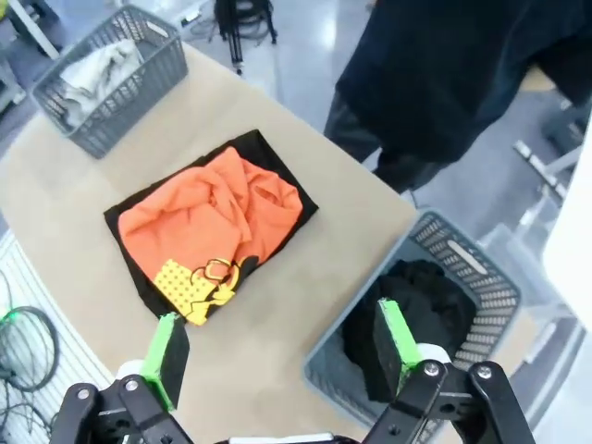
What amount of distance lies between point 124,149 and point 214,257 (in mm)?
331

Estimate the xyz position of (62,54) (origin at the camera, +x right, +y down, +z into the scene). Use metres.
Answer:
(-1.653, -1.252, 1.747)

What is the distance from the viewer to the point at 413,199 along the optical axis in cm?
154.5

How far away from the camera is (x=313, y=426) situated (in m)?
0.50

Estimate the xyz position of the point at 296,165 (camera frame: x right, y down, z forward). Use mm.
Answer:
(3, -118, 607)

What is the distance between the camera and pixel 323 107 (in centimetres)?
163.0

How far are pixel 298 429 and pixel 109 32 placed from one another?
90.0 centimetres

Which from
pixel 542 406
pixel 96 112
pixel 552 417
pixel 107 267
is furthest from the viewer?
pixel 542 406

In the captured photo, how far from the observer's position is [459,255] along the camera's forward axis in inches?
19.66

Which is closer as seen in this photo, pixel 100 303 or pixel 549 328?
pixel 100 303

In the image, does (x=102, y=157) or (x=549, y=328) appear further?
(x=549, y=328)

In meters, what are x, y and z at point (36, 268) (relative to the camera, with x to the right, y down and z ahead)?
(-0.538, 0.081, 0.552)

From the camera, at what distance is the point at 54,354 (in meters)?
0.64

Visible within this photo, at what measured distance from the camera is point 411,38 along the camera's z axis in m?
0.47

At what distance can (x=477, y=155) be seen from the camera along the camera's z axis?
1612 mm

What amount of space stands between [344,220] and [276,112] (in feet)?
0.83

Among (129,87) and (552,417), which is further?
(552,417)

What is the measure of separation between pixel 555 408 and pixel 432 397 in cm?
200.3

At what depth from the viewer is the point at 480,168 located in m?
1.59

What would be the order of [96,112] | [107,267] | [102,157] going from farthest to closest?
1. [102,157]
2. [107,267]
3. [96,112]

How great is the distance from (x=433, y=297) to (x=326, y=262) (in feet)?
0.62

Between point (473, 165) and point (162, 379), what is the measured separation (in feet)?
6.03

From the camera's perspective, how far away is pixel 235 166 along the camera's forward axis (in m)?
0.54
